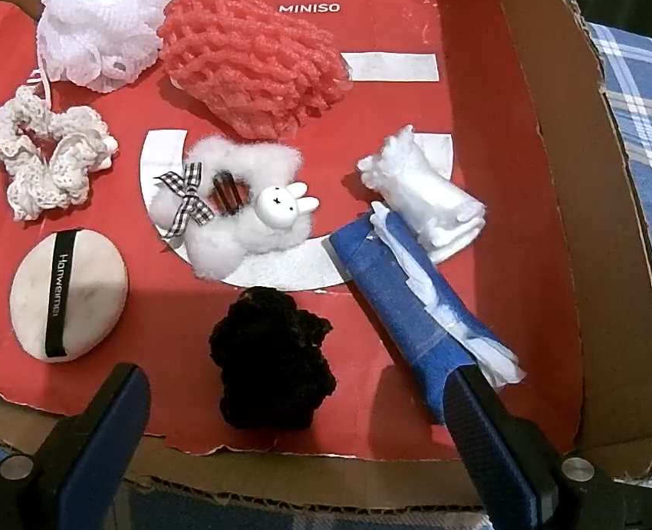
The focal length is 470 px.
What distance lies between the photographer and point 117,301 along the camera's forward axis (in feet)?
0.52

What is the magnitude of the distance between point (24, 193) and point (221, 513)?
0.15m

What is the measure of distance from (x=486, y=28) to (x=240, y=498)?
0.22 m

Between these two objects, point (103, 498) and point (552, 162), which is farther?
point (552, 162)

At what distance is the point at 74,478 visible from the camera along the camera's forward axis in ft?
0.22

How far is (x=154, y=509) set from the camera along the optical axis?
13.8cm

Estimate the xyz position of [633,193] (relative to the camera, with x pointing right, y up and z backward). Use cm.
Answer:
(7.6, 1.7, -9.8)

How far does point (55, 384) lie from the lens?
6.04 inches

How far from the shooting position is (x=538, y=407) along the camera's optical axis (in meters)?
0.13

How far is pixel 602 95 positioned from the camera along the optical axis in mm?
109

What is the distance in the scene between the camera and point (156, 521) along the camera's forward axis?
0.14 metres

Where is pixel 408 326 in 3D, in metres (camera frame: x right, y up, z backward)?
(0.026, -0.019, -0.148)

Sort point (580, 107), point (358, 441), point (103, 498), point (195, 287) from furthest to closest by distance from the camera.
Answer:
1. point (195, 287)
2. point (358, 441)
3. point (580, 107)
4. point (103, 498)

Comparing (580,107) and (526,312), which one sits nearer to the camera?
(580,107)

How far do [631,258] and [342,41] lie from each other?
18.6 centimetres

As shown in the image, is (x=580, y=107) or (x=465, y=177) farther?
(x=465, y=177)

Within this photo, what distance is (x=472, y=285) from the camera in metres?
0.17

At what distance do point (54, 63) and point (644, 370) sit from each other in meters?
0.26

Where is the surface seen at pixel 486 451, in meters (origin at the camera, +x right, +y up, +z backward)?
(0.033, -0.037, -0.086)

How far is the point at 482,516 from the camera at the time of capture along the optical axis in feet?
0.43

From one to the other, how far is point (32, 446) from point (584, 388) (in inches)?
6.32

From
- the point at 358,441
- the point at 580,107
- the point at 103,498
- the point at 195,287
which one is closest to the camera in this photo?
the point at 103,498

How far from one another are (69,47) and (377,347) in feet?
0.64
